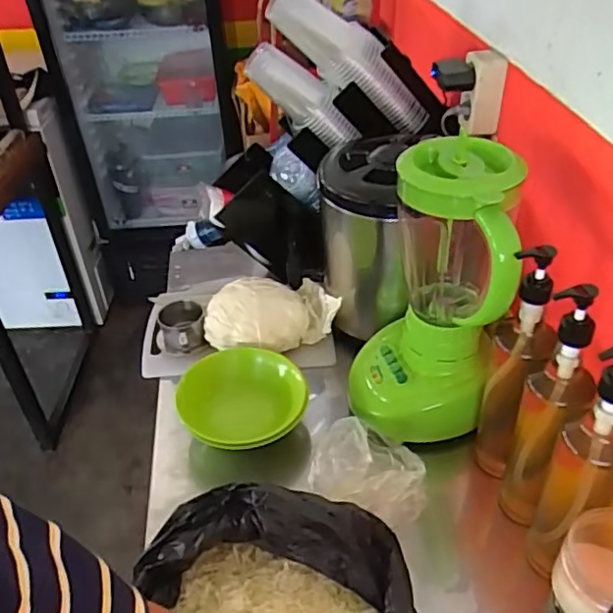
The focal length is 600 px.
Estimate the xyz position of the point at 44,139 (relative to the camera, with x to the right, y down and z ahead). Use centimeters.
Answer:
(-77.1, -49.3, 177.2)

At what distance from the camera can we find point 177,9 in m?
1.781

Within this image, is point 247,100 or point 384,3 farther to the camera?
point 247,100

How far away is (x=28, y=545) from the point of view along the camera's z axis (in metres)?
0.319

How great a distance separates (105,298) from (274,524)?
171.3 cm

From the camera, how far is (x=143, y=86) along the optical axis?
1980mm

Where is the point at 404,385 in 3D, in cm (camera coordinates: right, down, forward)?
(12.9, 10.4, 79.3)

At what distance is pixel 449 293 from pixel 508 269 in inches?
6.87

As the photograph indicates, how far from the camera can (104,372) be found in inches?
81.92

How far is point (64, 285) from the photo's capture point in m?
2.042

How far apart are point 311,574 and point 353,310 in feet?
1.407

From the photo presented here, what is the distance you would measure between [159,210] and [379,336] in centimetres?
145.9

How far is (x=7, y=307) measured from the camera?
2055mm

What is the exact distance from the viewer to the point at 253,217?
3.693 ft

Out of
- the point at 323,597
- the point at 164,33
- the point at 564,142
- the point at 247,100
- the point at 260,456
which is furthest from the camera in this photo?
the point at 164,33

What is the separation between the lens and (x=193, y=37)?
188.4 cm

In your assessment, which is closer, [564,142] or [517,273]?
[517,273]

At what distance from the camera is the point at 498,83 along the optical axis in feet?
2.671

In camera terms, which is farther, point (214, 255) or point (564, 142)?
point (214, 255)

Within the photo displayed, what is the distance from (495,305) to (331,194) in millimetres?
293

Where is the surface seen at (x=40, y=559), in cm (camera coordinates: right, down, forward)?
(-14.0, 13.4, 31.8)

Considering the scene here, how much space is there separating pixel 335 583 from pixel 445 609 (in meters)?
0.487

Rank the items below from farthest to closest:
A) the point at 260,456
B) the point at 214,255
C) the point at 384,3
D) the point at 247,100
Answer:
the point at 247,100 → the point at 384,3 → the point at 214,255 → the point at 260,456
